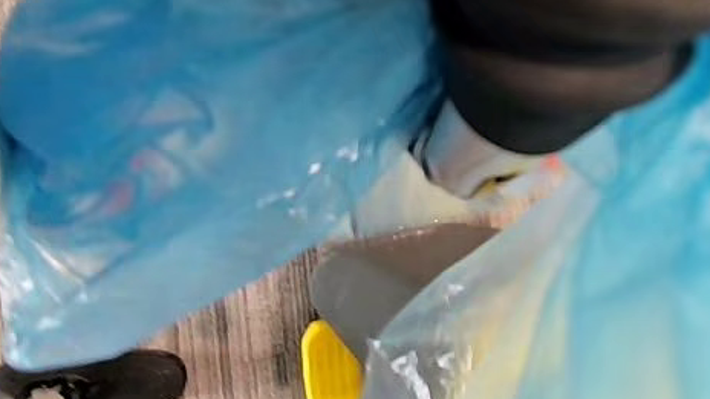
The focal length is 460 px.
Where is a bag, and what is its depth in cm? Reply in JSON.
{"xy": [213, 80], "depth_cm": 7.8}
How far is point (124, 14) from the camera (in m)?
0.077
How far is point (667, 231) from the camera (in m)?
0.131
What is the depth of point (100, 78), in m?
0.080
